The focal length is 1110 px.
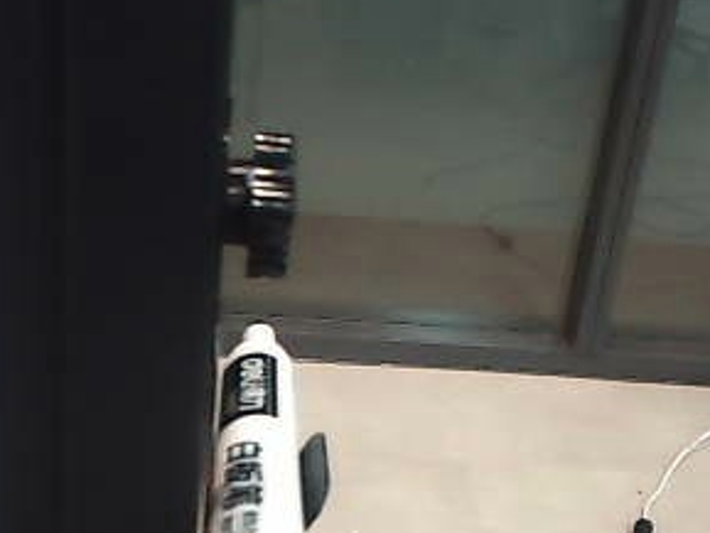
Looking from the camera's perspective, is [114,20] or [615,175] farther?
[615,175]

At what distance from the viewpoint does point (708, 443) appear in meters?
1.870

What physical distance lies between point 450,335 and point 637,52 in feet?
1.864

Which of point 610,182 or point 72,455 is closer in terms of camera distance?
point 72,455

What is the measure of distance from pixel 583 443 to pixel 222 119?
5.757ft

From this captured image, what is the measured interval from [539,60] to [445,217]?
29.8cm

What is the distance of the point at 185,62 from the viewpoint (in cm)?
13.8

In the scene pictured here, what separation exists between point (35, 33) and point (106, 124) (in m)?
0.015

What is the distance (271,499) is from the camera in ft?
0.548

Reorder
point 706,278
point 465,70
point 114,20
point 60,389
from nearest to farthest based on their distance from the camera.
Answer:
1. point 114,20
2. point 60,389
3. point 465,70
4. point 706,278

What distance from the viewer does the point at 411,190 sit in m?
1.875

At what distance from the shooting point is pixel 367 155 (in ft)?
6.048

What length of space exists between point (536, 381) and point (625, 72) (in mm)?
562

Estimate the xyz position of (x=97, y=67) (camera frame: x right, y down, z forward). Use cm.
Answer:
(-3.1, -2.4, 13.8)

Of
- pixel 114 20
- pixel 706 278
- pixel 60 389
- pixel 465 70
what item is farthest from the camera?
pixel 706 278

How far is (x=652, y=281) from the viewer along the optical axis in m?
1.970

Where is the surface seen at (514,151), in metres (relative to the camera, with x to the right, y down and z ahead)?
(0.263, -0.189, 1.858)

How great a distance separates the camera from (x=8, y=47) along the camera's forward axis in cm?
14.4

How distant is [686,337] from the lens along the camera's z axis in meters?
2.019

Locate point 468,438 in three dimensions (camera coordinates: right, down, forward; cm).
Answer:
(18.3, 27.8, 179.3)

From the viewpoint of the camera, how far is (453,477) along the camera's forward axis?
5.534ft

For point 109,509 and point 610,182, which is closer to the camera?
point 109,509

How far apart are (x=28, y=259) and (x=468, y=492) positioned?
1.546 metres
